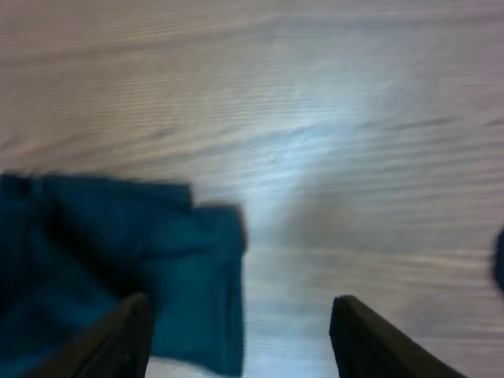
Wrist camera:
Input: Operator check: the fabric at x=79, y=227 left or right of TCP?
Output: left
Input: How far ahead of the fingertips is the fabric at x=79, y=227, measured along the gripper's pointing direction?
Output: ~23.9cm
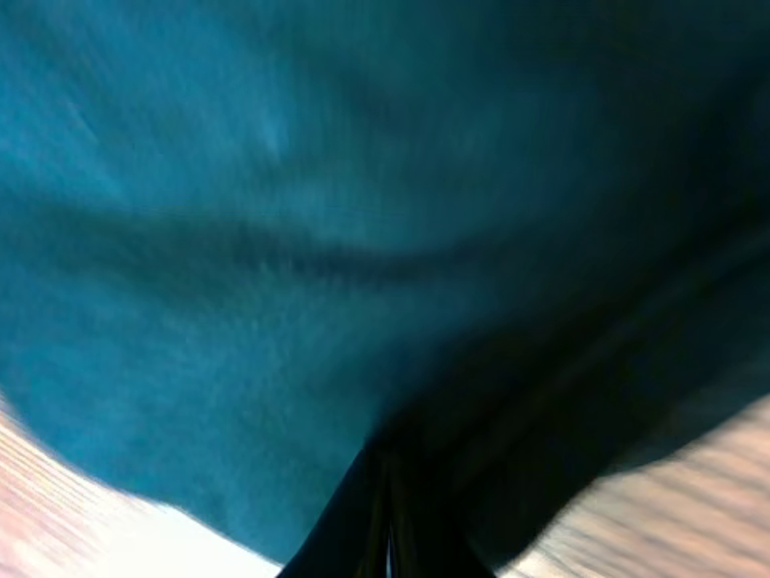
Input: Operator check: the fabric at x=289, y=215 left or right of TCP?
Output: left
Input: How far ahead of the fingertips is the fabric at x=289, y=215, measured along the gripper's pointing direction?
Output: ~5.6cm
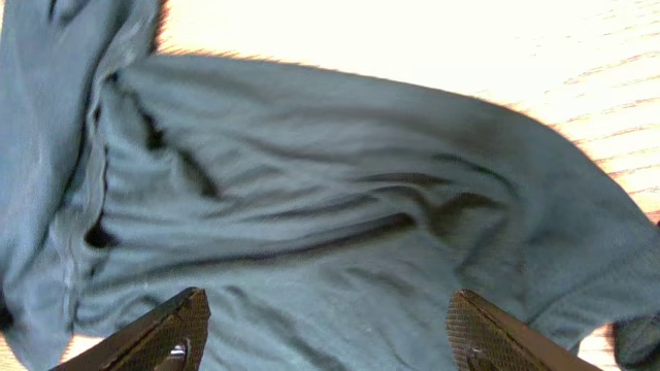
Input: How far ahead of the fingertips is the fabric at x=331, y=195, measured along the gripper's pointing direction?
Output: ~11.5cm
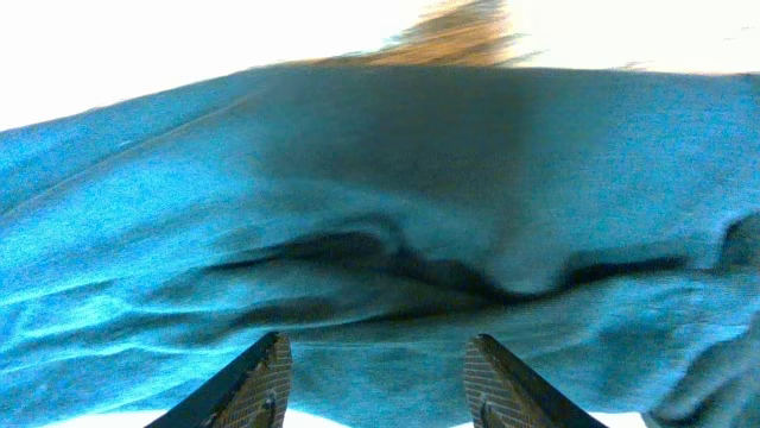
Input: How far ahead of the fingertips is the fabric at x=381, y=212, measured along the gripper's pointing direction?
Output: ~4.3cm
